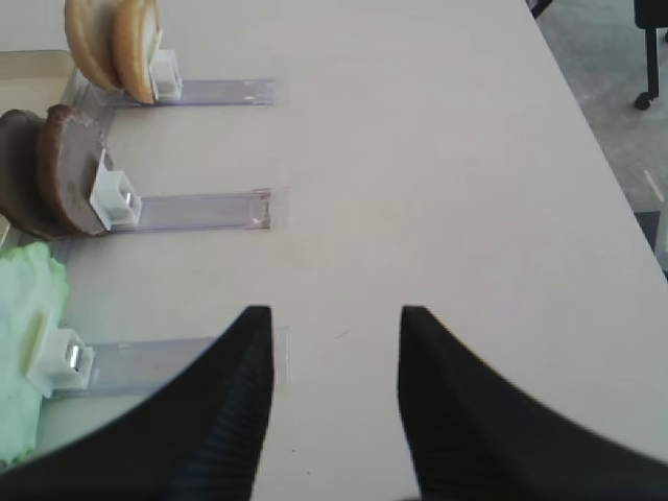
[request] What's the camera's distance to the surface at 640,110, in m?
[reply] roughly 1.635 m
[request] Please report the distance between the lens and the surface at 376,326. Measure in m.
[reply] roughly 0.313 m
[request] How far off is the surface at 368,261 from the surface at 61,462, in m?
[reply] roughly 0.289 m
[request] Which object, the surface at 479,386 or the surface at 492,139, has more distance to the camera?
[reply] the surface at 492,139
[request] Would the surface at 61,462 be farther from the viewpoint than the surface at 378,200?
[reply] no
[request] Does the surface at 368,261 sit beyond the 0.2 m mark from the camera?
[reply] yes
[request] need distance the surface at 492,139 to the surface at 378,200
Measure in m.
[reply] roughly 0.122 m
